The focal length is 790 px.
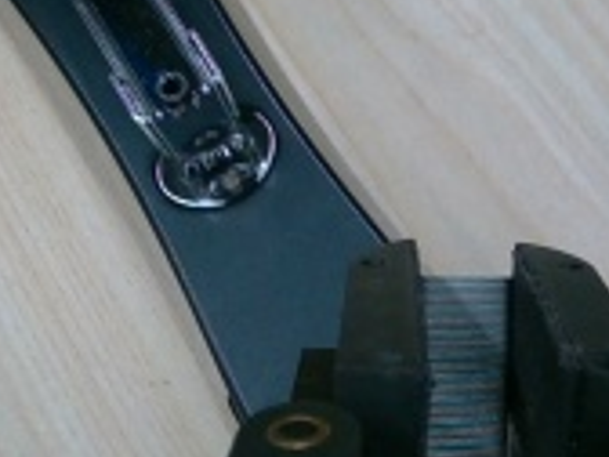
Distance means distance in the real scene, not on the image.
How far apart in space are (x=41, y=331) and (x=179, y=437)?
4.1cm

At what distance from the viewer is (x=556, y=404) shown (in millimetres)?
75

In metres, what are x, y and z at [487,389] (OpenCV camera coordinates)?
(0.023, 0.020, 0.094)

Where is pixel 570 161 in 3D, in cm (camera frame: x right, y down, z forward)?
(6.5, -1.6, 18.7)

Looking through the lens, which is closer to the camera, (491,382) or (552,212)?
(491,382)

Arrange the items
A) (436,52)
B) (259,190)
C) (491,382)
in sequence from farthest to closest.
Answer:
(436,52)
(259,190)
(491,382)

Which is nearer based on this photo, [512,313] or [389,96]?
[512,313]

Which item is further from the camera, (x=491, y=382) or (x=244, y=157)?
(x=244, y=157)

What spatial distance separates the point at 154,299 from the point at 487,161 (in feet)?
0.283

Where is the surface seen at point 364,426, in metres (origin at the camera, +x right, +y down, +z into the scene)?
(0.006, 0.019, 0.074)

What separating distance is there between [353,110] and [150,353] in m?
0.076

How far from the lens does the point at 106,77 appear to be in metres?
0.191

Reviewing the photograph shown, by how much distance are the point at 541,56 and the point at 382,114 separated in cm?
4.3

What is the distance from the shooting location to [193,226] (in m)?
0.179

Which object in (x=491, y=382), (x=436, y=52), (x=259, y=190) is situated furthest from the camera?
(x=436, y=52)

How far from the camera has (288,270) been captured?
0.568 feet

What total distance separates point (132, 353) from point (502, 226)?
9.1 cm

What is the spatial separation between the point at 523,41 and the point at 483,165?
0.035m

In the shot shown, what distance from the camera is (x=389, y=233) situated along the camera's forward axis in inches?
7.41

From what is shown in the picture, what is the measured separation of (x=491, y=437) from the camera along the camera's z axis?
9.3 centimetres

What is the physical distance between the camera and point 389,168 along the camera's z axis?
19.2 cm

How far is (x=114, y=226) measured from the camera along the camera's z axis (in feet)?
0.644

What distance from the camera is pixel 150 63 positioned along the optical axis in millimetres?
189
